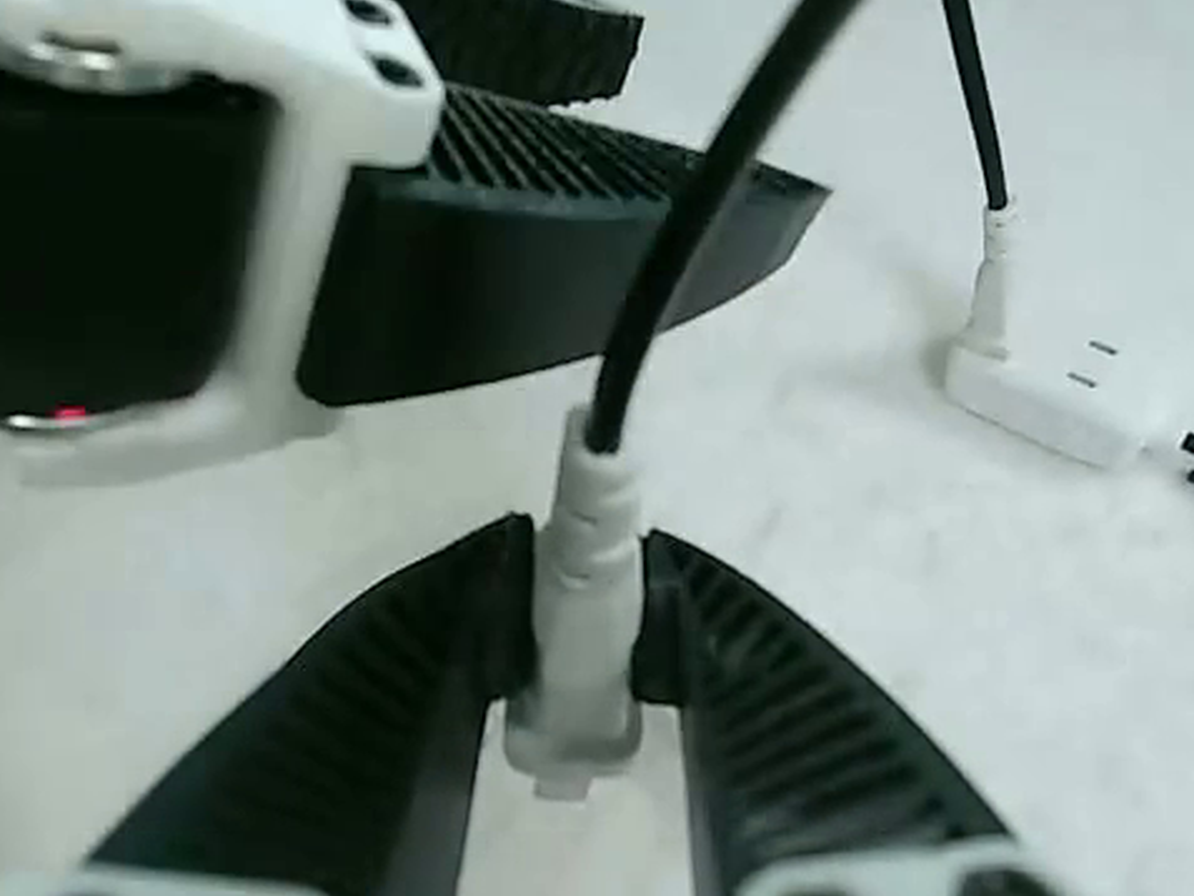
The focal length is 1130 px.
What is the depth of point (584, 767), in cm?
13.0
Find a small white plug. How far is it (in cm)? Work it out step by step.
Location: (574, 727)
Opposite edges: (534, 602), (641, 604)
Size in the image = √((641 − 534)² + (604 − 602)²) = 107 px
Physical size ≈ 1.2 cm
Distance = focal length × physical size ÷ size in the image = 1130 × 1.2 ÷ 107 = 12.7 cm
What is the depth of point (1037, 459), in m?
0.287
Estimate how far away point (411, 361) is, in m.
0.104
